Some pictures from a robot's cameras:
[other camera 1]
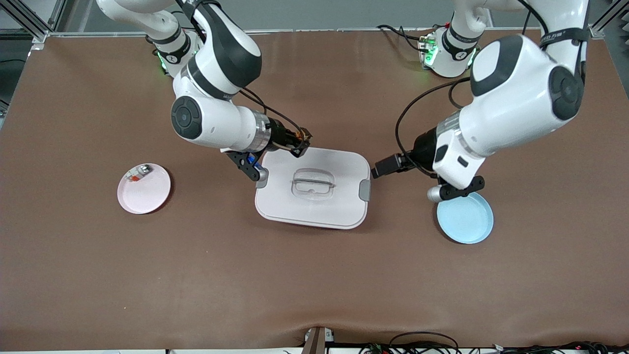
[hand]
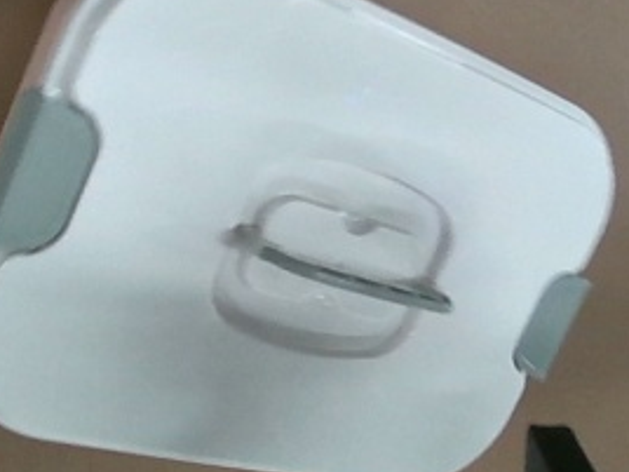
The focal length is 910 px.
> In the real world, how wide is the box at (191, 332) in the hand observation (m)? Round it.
0.24
